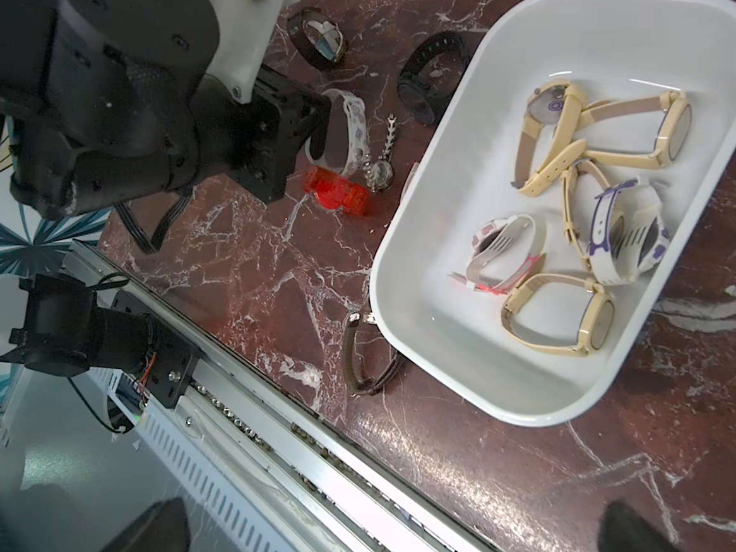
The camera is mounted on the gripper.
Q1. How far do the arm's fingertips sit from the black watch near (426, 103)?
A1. around 32.3 centimeters

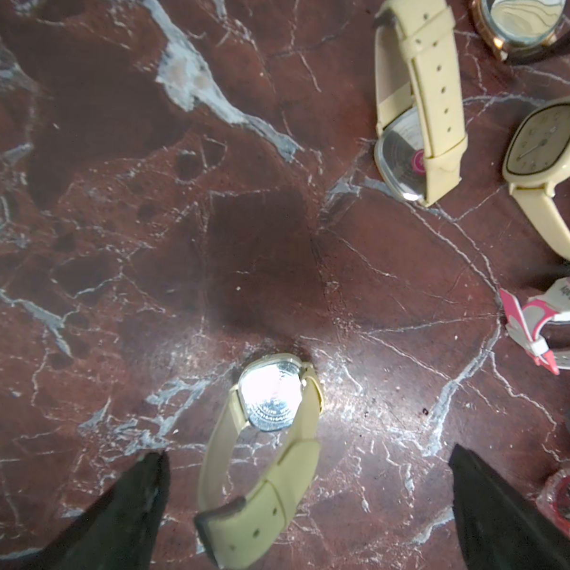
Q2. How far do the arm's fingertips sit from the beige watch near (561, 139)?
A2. around 15.0 centimeters

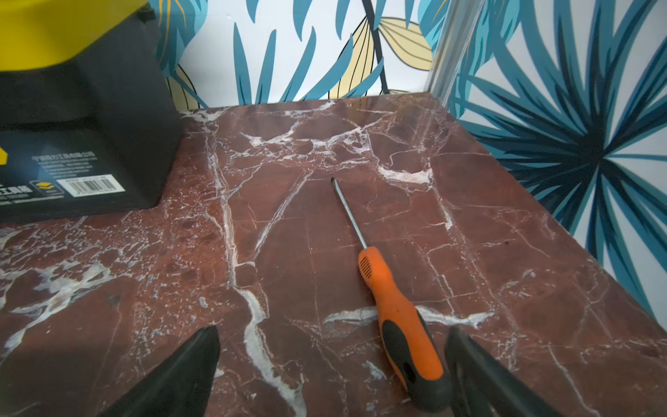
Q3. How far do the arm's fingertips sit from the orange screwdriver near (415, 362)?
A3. around 7.4 centimeters

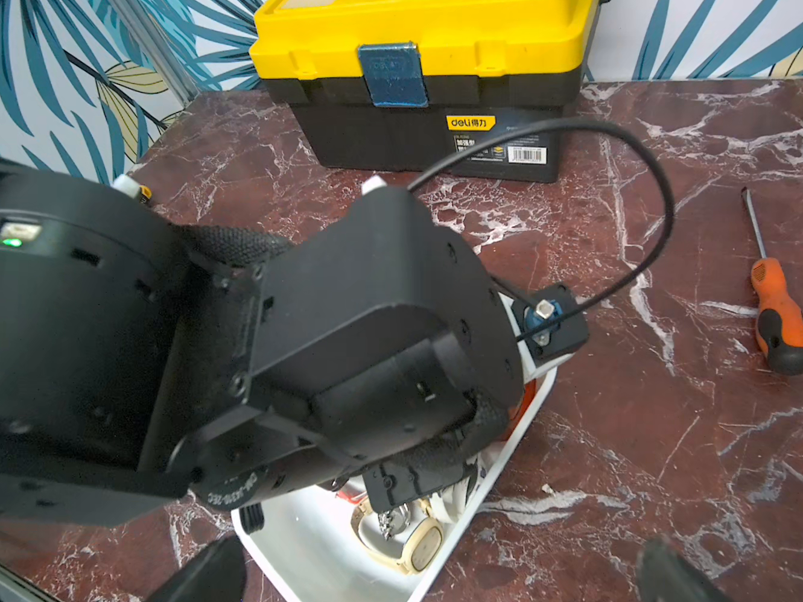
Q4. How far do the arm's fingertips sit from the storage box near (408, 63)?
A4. around 41.4 centimeters

